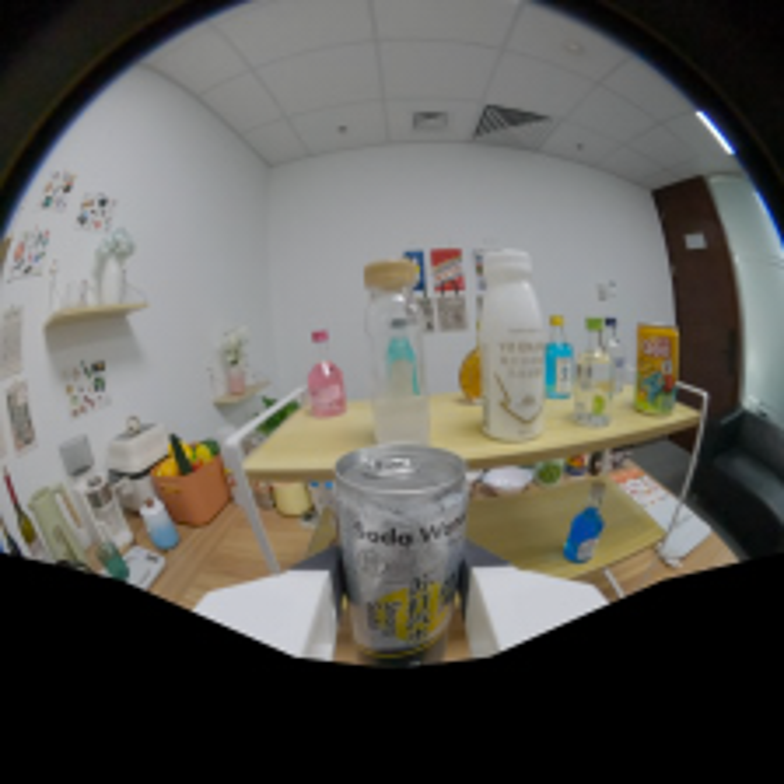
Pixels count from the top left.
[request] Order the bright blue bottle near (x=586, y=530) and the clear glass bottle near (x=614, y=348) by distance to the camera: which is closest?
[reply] Looks like the bright blue bottle.
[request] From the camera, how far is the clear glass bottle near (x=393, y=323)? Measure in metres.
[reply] About 0.211 m from the camera.
